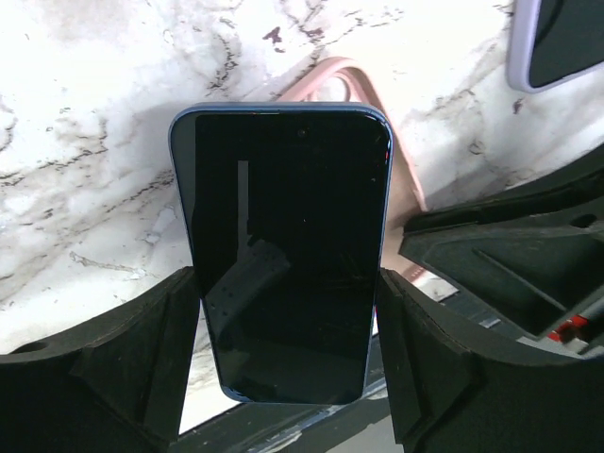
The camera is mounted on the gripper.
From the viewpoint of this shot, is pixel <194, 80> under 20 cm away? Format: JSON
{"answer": true}
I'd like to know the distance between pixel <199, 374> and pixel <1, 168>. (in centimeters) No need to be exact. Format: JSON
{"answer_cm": 15}
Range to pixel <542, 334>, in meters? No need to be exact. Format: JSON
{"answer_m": 0.18}
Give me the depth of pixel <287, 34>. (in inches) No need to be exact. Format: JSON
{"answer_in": 6}
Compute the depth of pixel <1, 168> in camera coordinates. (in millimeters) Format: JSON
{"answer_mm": 127}
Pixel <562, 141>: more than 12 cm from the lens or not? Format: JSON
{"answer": true}
